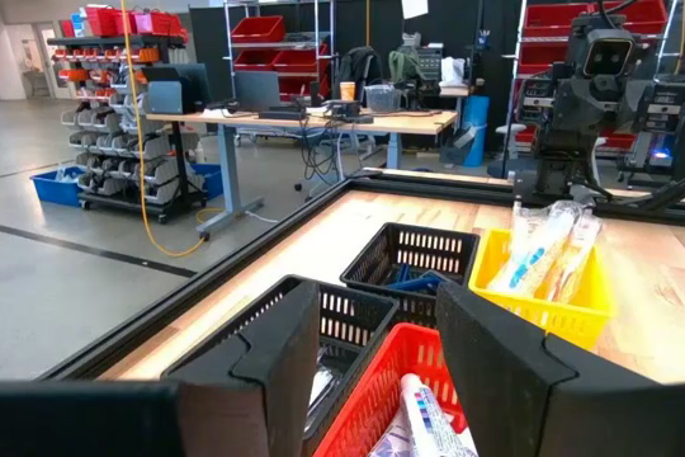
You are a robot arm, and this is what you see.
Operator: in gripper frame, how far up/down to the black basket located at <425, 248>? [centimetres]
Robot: 13.0 cm down
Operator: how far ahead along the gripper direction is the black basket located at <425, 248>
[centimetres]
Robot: 36.3 cm
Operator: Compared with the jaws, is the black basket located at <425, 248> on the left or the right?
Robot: Right
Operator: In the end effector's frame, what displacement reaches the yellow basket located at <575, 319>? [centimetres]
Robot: 17.3 cm to the right; 11.9 cm down; 18.5 cm forward
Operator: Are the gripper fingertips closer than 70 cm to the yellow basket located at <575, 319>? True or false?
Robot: True
